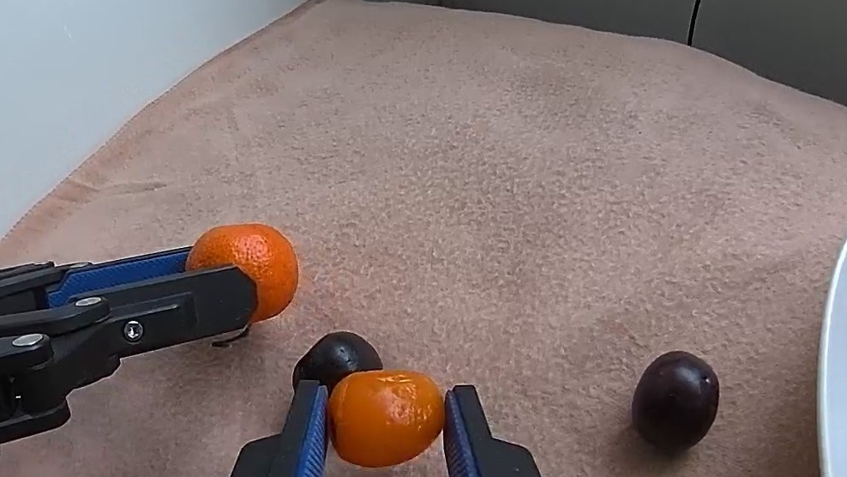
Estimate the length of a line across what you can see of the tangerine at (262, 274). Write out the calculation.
Real span ≈ 3.4 cm
Opposite edges: (209, 229), (292, 299)
Span in the image = √((292 - 209)² + (299 - 229)²) = 109 px
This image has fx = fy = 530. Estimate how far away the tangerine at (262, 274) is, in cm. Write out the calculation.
Distance from the camera = focal length · real span / span in the image = 530 · 3.4 / 109 = 16.5 cm
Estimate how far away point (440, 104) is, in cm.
24.1
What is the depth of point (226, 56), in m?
0.351
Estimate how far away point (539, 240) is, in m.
0.174
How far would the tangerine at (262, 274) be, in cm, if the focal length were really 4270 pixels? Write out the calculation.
Distance from the camera = focal length · real span / span in the image = 4270 · 3.4 / 109 = 133.2 cm
